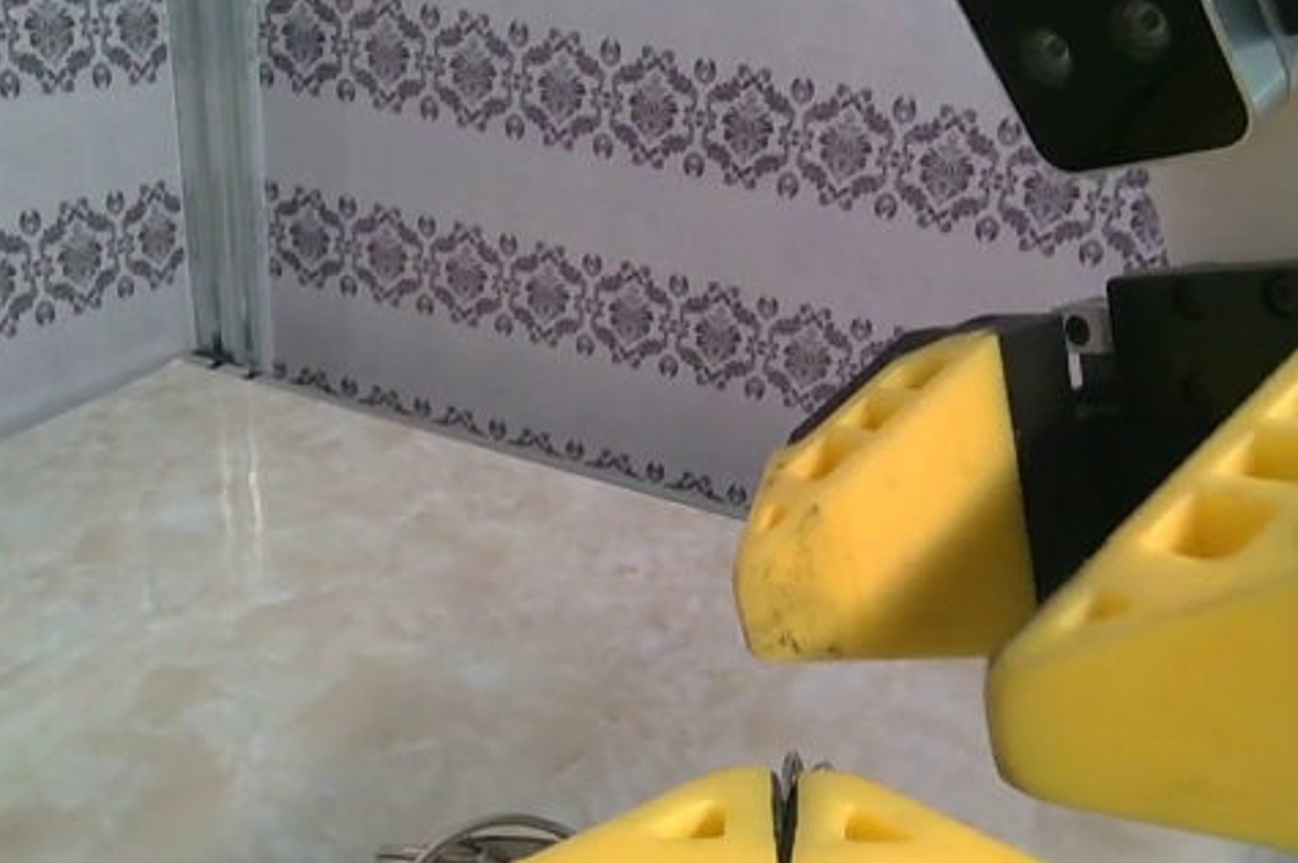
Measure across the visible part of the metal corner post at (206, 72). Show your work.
Physical size ≈ 5.1 cm
Endpoints: (174, 74), (258, 69)
Size in pixels = sqrt((258 - 174)^2 + (74 - 69)^2) = 84 px
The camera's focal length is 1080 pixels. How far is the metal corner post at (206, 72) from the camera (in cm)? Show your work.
Distance = focal length * physical size / size in pixels = 1080 * 5.1 / 84 = 65.6 cm
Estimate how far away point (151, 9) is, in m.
0.655
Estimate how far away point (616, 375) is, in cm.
71.9
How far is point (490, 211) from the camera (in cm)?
69.8
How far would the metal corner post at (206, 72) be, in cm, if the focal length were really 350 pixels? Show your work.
Distance = focal length * physical size / size in pixels = 350 * 5.1 / 84 = 21.2 cm
